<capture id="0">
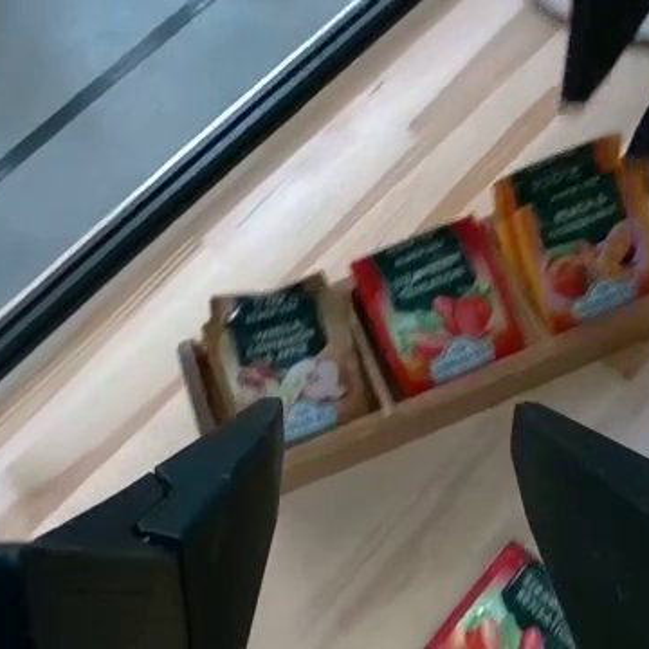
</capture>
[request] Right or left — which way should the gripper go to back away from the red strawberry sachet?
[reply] Left
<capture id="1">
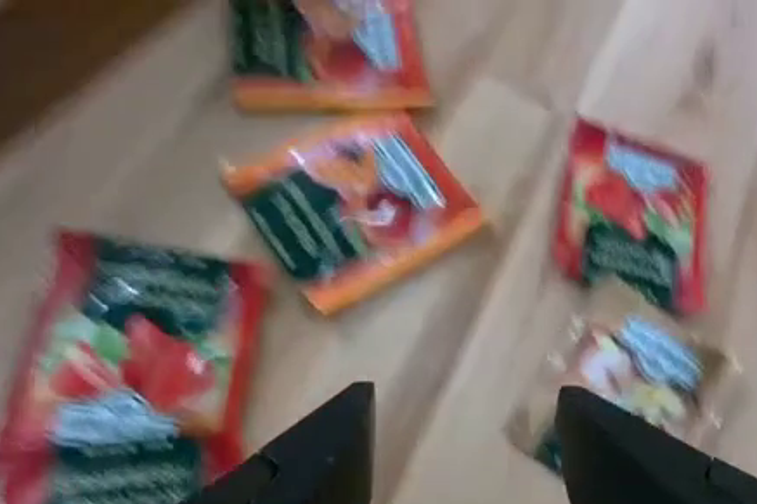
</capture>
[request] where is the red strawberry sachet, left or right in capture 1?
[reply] Left
